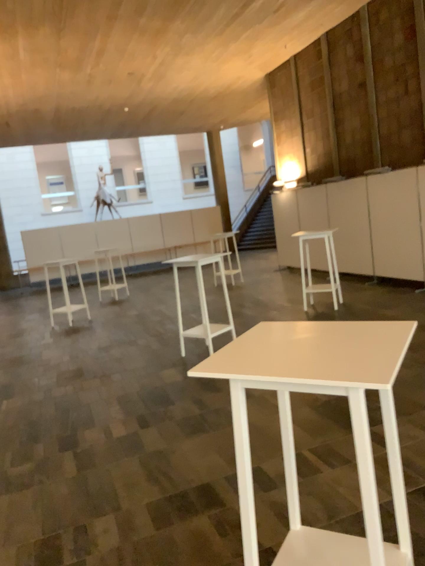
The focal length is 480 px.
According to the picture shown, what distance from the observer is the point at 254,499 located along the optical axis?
2.55 metres

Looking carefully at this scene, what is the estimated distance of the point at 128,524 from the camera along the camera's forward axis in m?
2.66

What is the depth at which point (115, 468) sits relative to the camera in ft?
10.7

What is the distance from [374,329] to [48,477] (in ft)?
8.71

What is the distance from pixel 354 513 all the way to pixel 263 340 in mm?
1440

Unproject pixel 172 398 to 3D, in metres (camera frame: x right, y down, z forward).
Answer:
(-0.36, 1.11, 4.36)

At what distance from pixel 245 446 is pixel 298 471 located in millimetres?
1568

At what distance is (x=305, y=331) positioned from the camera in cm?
166

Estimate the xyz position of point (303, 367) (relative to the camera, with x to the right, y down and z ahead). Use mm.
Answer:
(267, 262, 1384)

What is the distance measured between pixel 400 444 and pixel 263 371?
79.2 inches

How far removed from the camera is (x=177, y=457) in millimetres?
3277

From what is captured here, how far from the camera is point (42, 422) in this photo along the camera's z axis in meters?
4.25

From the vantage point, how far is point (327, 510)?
251cm

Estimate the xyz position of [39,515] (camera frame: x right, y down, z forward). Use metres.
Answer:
(-1.03, 1.43, 2.85)

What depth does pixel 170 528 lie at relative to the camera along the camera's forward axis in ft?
8.43

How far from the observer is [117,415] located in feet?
13.6
